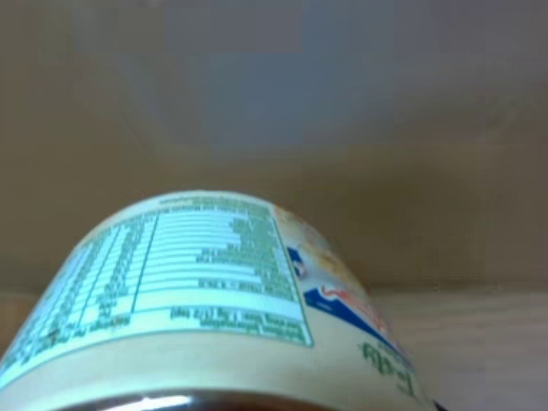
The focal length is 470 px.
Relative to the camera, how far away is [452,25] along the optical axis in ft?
0.561

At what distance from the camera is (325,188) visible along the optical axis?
247 millimetres

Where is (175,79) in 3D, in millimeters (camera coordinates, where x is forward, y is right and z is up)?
(204, -44, 56)

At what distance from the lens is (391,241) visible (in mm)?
274

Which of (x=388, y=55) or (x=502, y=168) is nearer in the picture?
(x=388, y=55)

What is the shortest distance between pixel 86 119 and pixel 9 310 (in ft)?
0.919

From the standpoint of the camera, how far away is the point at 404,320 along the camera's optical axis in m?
0.292

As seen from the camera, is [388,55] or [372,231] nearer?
[388,55]

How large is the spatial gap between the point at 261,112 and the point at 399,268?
140mm

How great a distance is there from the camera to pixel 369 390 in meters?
0.068

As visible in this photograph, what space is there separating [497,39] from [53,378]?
0.175 metres

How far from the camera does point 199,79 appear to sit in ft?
0.665

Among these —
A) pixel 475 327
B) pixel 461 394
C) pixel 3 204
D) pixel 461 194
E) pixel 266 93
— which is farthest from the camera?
pixel 3 204

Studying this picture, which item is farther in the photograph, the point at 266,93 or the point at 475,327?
the point at 475,327

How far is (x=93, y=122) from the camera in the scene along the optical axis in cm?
23.2

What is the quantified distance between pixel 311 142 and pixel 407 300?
132mm

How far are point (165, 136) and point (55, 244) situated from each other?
177mm

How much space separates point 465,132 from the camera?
0.677ft

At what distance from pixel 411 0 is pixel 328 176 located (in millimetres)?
94

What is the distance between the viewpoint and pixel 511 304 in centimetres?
28.0

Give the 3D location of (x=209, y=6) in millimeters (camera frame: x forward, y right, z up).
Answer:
(175, -25, 75)

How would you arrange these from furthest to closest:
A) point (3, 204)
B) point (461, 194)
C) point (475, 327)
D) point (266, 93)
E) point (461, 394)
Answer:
point (3, 204), point (475, 327), point (461, 394), point (461, 194), point (266, 93)

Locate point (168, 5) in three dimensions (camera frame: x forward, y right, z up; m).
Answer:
(0.176, -0.041, 0.077)
